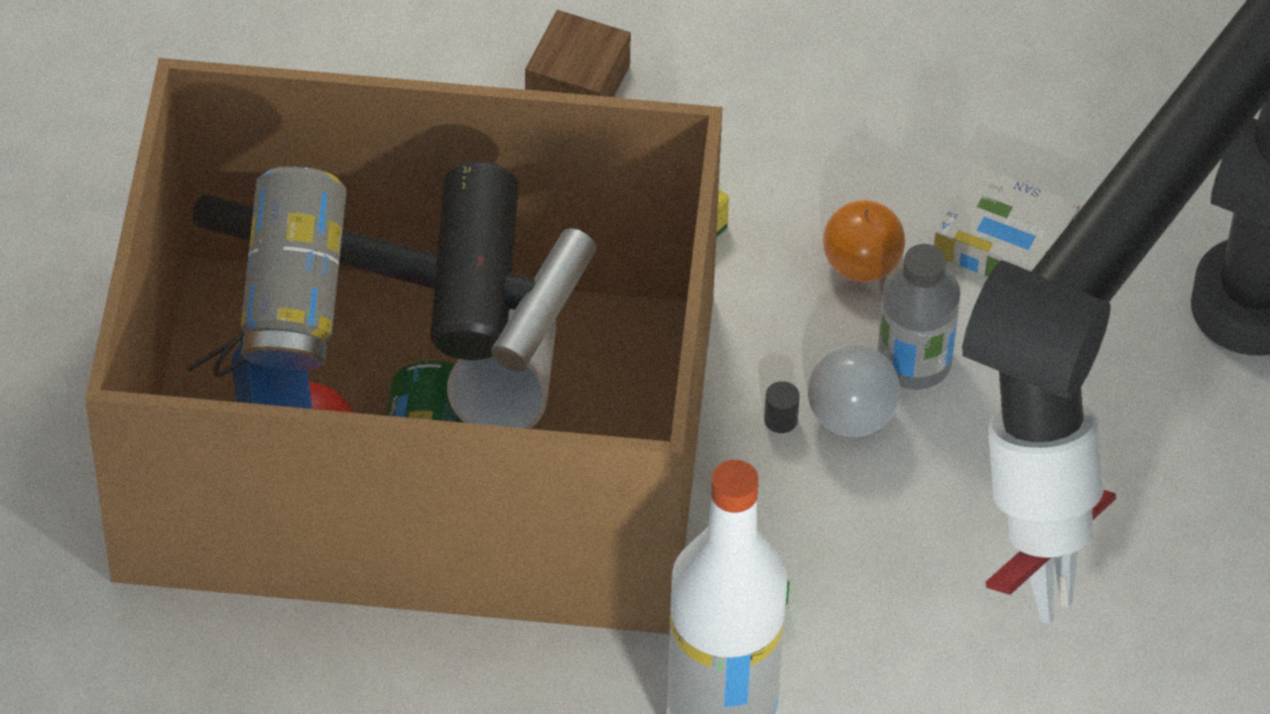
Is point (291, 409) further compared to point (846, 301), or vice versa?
point (846, 301)

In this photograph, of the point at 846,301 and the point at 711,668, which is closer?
the point at 711,668

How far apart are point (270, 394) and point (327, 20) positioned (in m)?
0.468

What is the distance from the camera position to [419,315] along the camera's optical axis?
130.57 inches

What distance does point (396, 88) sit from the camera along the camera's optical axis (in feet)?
10.382

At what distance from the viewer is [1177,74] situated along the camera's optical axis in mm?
3469

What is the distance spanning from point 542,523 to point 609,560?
0.060m

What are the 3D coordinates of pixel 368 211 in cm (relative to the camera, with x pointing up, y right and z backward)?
(10.6, -19.4, -328.0)

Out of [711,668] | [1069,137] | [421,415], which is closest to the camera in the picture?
[711,668]

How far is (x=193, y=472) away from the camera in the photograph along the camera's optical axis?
305.6 centimetres

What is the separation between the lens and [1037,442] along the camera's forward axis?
2954 mm

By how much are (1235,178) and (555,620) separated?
0.574 m

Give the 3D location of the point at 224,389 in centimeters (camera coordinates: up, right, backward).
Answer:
(-2.3, -29.8, -327.4)

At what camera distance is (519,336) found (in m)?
3.087

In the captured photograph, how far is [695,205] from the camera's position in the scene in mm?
3236

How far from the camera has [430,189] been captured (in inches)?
128.05

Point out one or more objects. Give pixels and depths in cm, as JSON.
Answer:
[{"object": "block", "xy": [579, 58], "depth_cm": 341.8}, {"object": "bottle", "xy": [727, 608], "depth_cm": 293.2}]

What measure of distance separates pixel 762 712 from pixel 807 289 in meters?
0.419
